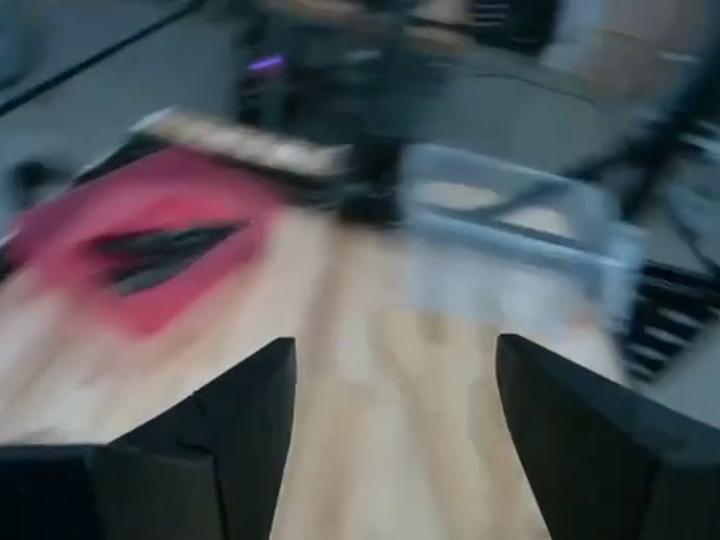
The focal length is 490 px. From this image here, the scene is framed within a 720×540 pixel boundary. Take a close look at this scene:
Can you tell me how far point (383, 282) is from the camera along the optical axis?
646 millimetres

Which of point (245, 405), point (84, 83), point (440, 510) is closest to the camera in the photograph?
point (245, 405)

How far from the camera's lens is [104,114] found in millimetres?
2463

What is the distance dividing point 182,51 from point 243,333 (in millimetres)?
3353

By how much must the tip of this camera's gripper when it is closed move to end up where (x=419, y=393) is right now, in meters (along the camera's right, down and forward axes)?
(0.054, 0.112, 0.409)

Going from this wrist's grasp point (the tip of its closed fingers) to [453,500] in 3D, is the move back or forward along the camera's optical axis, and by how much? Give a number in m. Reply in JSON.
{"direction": "forward", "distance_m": 0.327}

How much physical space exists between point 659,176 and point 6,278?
0.798m

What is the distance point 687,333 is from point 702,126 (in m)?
0.361

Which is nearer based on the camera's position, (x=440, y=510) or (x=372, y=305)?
(x=440, y=510)

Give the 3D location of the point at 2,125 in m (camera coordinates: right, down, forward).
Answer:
(-1.634, -0.661, 2.199)

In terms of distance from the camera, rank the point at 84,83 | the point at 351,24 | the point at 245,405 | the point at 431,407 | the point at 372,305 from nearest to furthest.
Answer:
the point at 245,405, the point at 431,407, the point at 372,305, the point at 351,24, the point at 84,83

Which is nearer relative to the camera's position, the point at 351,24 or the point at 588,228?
the point at 588,228

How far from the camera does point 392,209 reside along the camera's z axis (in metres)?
0.737

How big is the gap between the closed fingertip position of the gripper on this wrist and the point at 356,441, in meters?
0.381

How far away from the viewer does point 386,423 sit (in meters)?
0.483

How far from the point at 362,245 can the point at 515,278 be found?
230mm

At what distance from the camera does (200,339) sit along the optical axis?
20.18 inches

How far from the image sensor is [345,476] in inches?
17.07

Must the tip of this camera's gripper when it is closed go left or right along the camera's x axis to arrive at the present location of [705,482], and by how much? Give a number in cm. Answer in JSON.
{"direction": "right", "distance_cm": 2.8}

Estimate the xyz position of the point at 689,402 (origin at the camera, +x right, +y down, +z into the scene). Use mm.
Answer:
(1253, 505, 1829)

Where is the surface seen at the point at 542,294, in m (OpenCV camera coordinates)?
(0.260, 0.035, 0.693)

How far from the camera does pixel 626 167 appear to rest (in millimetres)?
645

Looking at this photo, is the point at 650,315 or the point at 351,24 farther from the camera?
the point at 351,24

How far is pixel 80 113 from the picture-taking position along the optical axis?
2427 millimetres

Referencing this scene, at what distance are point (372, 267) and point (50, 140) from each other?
216.4 cm

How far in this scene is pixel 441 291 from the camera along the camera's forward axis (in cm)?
65.6

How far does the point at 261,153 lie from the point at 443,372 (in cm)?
48.8
